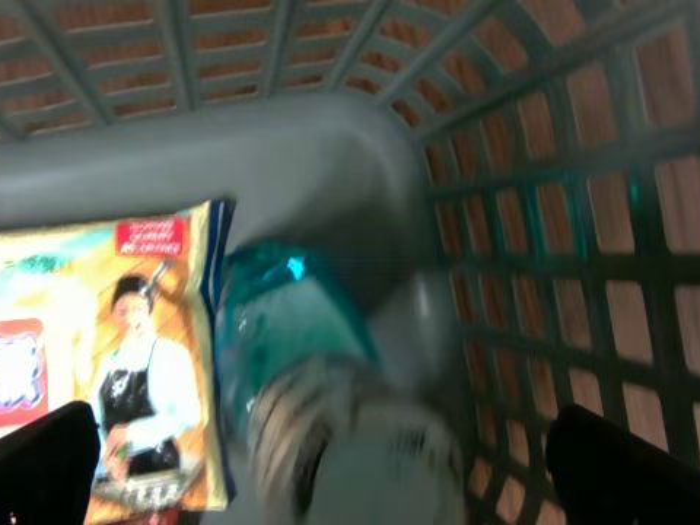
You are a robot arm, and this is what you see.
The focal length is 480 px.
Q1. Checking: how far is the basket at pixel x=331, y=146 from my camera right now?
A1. About 9.5 in

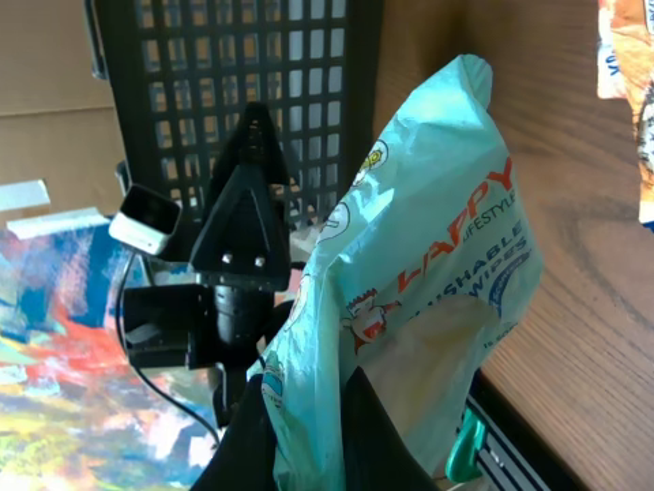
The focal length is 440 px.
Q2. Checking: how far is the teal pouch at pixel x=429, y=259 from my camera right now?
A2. About 4.0 in

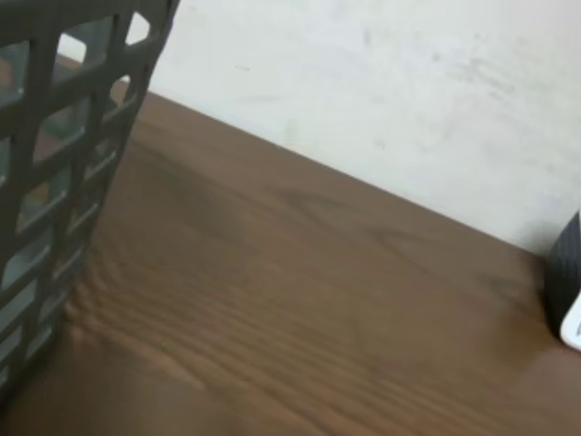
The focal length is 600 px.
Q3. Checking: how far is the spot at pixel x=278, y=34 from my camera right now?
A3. About 22.4 in

